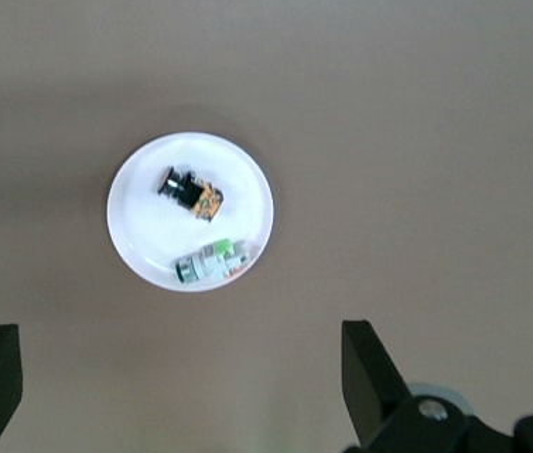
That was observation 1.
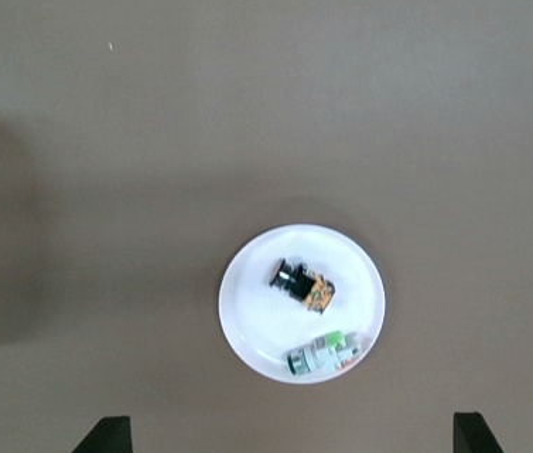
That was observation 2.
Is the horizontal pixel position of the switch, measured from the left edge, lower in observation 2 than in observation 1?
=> No.
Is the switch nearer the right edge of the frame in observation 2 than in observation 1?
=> Yes.
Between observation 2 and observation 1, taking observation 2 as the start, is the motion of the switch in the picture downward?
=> No.
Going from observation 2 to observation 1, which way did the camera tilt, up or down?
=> Down.
